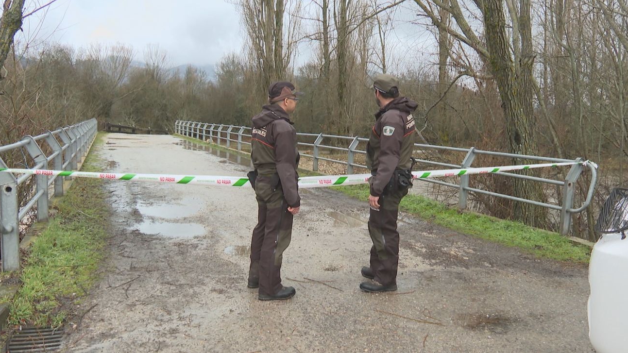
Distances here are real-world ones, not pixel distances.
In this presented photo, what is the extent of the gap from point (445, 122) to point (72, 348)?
607 inches

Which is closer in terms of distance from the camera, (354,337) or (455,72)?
(354,337)

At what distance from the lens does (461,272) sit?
4591 millimetres

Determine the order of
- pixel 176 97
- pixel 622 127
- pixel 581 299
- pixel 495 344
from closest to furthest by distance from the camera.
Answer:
pixel 495 344 < pixel 581 299 < pixel 622 127 < pixel 176 97

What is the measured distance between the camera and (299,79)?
101 feet

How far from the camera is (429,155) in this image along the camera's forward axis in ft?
36.9

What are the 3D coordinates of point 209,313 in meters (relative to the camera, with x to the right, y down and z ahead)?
(-0.81, 1.06, 3.51)

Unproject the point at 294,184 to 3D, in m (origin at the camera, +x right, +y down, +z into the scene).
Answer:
(-0.16, 0.06, 3.57)

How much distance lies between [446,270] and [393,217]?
114 centimetres

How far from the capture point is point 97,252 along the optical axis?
4.82 meters

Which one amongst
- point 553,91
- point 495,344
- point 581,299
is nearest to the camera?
point 495,344

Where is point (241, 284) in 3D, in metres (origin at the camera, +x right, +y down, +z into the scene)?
(-0.66, 0.98, 4.13)

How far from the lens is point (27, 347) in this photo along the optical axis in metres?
2.97

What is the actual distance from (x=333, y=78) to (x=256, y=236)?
68.5 ft

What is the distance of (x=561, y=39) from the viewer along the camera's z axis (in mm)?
10058

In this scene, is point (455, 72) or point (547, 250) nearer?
point (547, 250)

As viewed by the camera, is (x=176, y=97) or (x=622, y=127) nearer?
(x=622, y=127)

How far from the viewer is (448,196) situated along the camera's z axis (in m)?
9.27

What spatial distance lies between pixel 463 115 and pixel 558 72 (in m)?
2.92

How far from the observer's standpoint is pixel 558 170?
8.84 meters

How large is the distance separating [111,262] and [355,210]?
4083mm

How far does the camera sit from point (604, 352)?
2.15m

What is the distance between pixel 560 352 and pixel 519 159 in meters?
4.55
